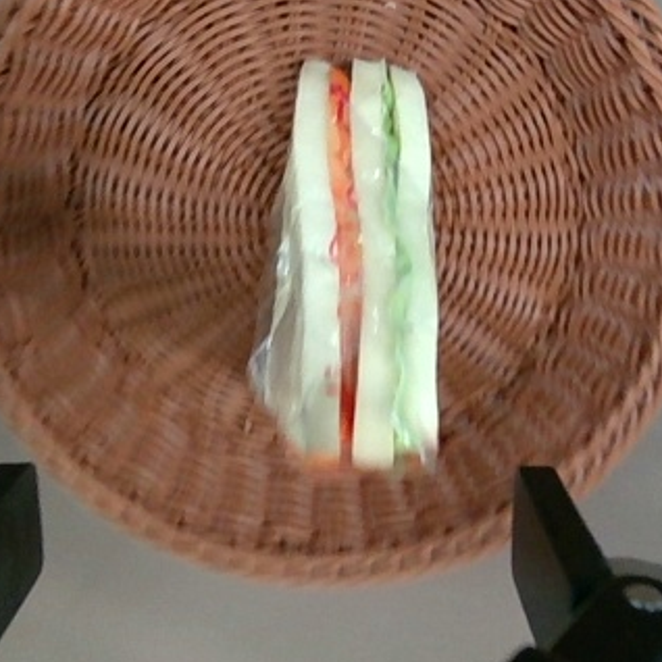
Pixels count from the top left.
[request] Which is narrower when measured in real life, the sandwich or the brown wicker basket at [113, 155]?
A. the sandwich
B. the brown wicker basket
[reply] A. the sandwich
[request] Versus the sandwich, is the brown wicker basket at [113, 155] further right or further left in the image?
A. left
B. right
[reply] A. left
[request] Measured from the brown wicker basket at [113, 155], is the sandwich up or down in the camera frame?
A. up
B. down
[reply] B. down
